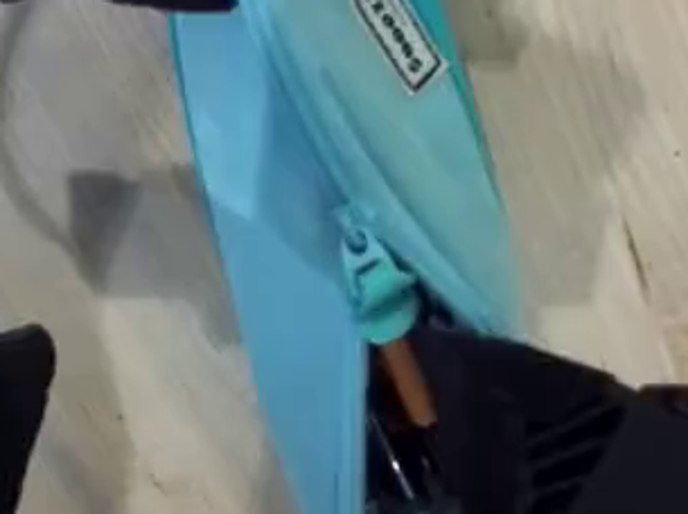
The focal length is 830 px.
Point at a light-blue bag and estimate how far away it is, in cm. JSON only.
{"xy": [339, 147], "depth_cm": 19.1}
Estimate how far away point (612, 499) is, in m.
0.12
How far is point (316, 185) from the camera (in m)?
0.20
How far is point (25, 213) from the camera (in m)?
0.31
